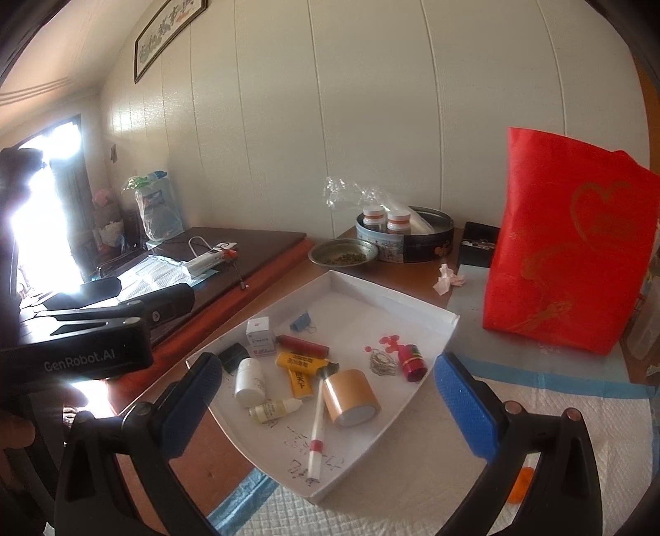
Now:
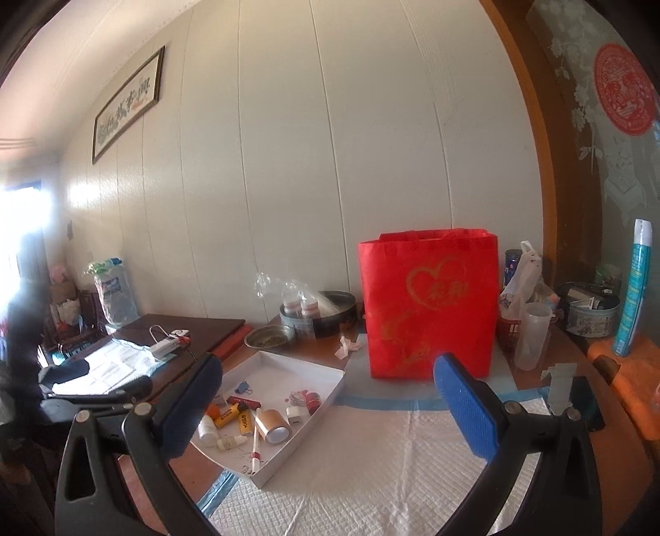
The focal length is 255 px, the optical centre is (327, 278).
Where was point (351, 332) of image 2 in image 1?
[447, 261]
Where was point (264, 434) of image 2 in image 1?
[336, 413]
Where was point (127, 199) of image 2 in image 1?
[174, 109]
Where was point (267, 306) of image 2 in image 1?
[335, 219]
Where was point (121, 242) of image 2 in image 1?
[167, 154]
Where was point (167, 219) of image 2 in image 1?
[220, 122]
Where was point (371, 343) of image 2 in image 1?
[501, 280]
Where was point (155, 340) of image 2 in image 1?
[194, 254]
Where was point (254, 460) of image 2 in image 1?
[312, 454]
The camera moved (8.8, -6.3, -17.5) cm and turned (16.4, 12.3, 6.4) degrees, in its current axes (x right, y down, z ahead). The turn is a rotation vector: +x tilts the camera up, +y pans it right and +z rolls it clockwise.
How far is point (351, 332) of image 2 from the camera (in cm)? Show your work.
Same point in image 1: (447, 261)
Lens distortion: too large to triangulate
Depth by eye ≈ 75.4 cm
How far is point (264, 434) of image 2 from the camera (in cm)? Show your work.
Same point in image 1: (336, 413)
Lens distortion: too large to triangulate
Depth by eye ≈ 35.2 cm
